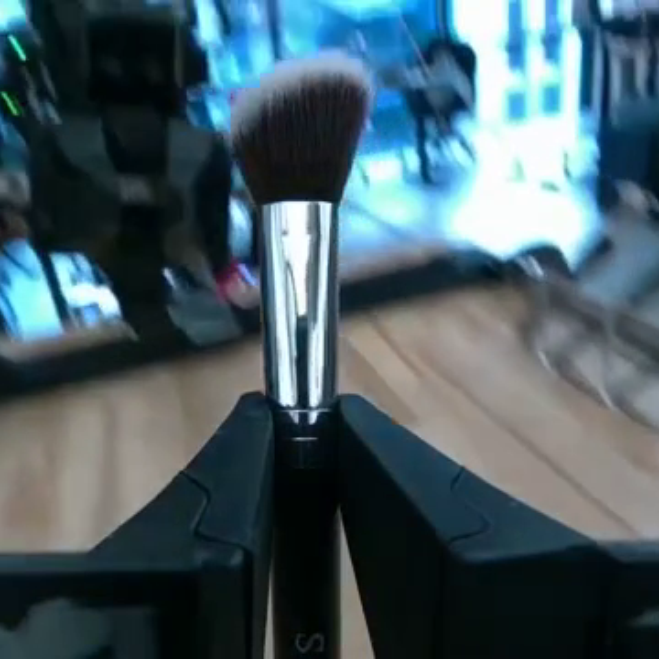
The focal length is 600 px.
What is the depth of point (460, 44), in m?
4.34
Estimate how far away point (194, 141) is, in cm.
27.0
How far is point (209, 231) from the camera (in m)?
0.28
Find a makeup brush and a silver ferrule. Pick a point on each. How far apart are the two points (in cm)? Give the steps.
Makeup brush: pixel (302, 112), depth ≈ 9.6 cm
Silver ferrule: pixel (299, 275), depth ≈ 9.8 cm
Gap across the image ≈ 2.6 cm
Depth gap = 9.8 − 9.6 = 0.2 cm
Total distance = √(gap across the image² + depth gap²) = √(2.6² + 0.2²) = 2.6 cm
